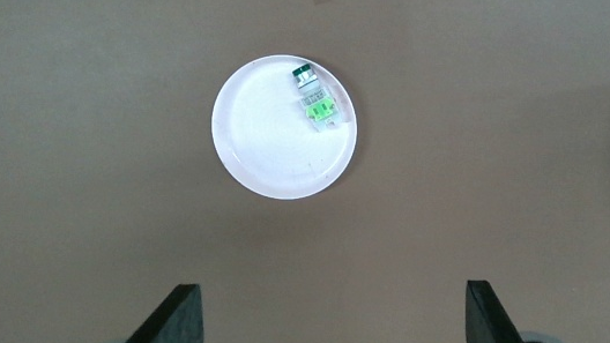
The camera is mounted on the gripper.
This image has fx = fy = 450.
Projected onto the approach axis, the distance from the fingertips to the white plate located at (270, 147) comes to 421 mm.
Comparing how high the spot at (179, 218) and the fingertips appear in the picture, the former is higher.
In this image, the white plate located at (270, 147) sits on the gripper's left.
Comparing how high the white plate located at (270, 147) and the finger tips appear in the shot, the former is higher.
